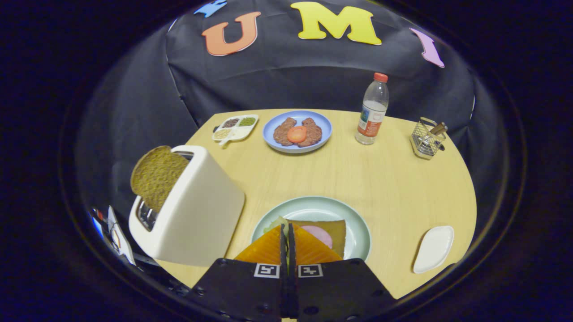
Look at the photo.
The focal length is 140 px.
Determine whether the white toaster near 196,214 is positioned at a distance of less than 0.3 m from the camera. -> Yes.
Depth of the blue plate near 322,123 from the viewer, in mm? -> The blue plate near 322,123 has a depth from the camera of 428 mm.
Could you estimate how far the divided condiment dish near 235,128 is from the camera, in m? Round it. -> The camera sees the divided condiment dish near 235,128 at a depth of 0.47 m.
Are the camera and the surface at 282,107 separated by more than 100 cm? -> No.
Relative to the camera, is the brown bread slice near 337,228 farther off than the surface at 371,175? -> No.
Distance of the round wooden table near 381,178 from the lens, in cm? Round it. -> From where the picture was taken, the round wooden table near 381,178 is about 28 cm away.
